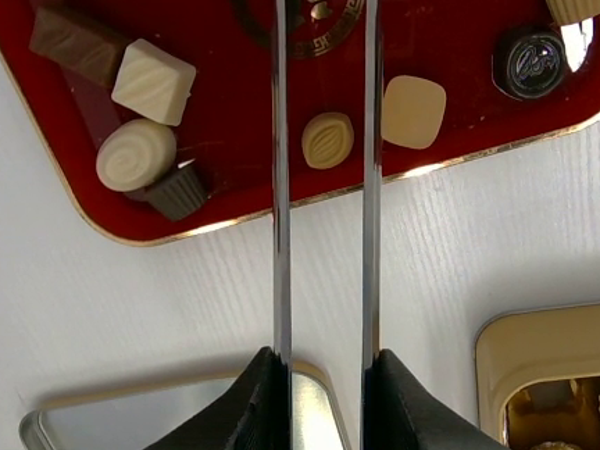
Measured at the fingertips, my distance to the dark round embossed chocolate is 144 mm.
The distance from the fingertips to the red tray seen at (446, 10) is 151 mm.
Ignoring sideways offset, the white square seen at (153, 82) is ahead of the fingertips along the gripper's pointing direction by 123 mm.
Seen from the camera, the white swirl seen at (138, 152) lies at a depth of 231 mm.
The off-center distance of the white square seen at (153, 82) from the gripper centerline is 70 mm left.
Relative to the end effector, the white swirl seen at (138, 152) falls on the left.
